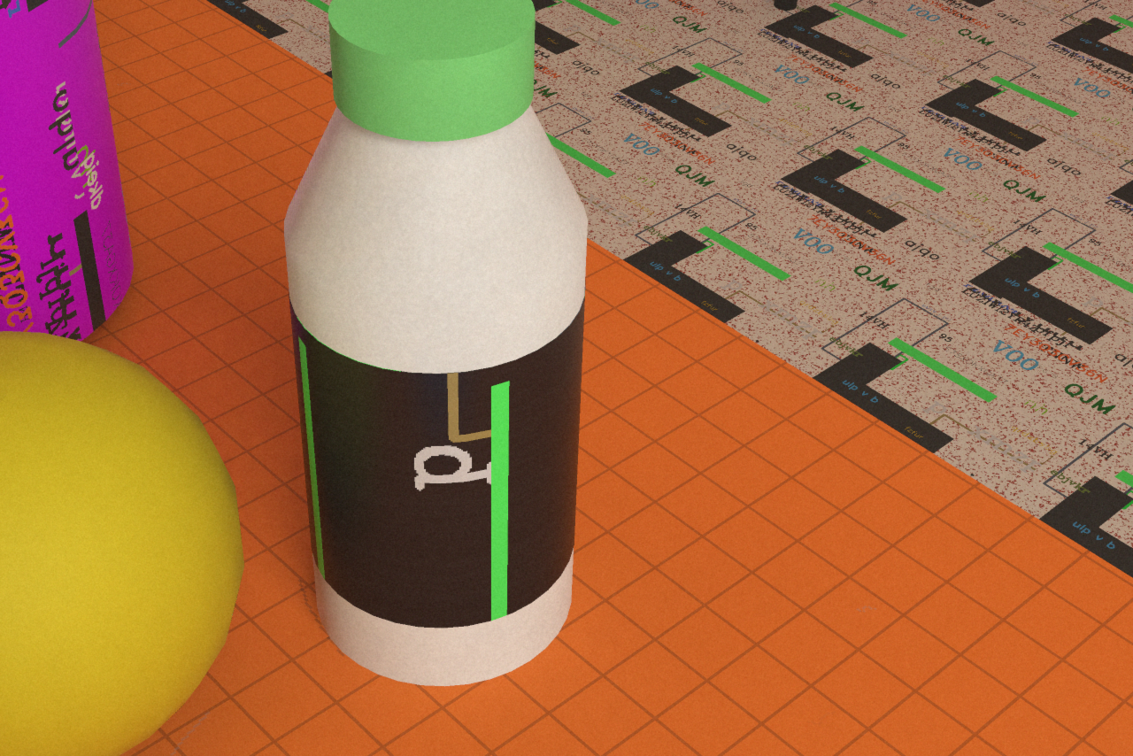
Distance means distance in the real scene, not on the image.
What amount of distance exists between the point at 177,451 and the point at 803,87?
67.91 inches

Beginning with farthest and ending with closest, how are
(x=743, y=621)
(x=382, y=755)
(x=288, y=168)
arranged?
(x=288, y=168), (x=743, y=621), (x=382, y=755)

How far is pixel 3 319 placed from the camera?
0.352 metres

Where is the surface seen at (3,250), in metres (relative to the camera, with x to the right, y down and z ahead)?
(-0.113, -0.025, 0.344)

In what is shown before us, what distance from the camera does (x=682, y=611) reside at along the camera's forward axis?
0.321m

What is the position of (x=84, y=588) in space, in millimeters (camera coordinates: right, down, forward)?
(-70, 30, 248)

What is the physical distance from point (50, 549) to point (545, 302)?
0.081 metres

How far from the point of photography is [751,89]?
6.293ft

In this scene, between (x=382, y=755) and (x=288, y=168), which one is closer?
(x=382, y=755)

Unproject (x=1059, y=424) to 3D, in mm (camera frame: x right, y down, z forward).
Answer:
(423, 40, 1473)

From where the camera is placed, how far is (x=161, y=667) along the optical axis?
261mm

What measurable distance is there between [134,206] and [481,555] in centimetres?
18.0

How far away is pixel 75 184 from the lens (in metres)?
0.352

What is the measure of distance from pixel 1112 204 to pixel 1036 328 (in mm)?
249

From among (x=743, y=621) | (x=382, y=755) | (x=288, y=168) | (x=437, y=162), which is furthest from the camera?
(x=288, y=168)

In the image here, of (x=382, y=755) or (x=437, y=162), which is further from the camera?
(x=382, y=755)

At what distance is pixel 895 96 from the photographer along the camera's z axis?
1915 mm

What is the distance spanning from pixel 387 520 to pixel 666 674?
6.2 cm

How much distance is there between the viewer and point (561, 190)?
264 millimetres

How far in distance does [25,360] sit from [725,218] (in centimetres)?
147.4

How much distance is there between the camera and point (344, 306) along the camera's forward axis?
25.7cm

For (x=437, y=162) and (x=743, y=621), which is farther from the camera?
(x=743, y=621)

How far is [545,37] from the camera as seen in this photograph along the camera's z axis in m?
2.002
